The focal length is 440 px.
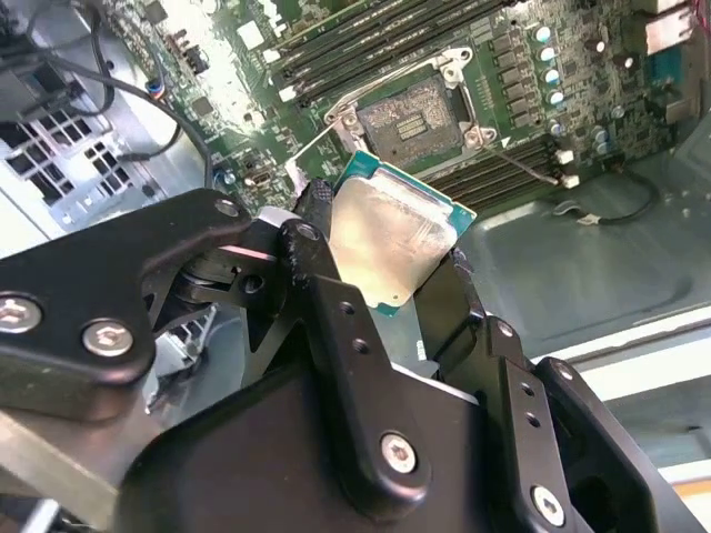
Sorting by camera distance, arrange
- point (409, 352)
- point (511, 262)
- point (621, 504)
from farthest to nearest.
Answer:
point (511, 262) > point (409, 352) > point (621, 504)

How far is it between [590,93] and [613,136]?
37 millimetres

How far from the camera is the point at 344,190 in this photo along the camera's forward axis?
134 mm

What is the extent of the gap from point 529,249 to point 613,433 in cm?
21.9

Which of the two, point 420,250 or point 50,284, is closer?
point 50,284

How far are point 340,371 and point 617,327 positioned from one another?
203 millimetres

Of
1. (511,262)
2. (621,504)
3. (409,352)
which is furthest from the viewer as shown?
(511,262)

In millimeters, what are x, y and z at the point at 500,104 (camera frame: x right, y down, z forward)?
(97, -105, 290)

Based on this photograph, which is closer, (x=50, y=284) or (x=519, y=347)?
(x=50, y=284)

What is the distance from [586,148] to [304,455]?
0.32 m

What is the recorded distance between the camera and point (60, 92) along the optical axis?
0.24m

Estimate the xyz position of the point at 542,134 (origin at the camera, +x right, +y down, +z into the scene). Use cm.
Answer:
(13.0, -8.9, 30.0)

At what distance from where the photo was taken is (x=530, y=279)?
276 millimetres

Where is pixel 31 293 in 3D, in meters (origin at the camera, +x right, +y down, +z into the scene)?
(-0.044, 0.004, 0.060)

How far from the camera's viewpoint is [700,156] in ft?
0.80

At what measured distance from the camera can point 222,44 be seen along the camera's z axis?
273mm

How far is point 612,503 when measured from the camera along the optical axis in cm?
8.6

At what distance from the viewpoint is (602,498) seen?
8.8 centimetres

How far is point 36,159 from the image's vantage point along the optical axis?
259mm

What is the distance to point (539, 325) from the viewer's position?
244 millimetres

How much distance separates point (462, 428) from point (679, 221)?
247 millimetres

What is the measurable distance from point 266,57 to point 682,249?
26.6 centimetres

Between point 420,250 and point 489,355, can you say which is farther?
point 420,250
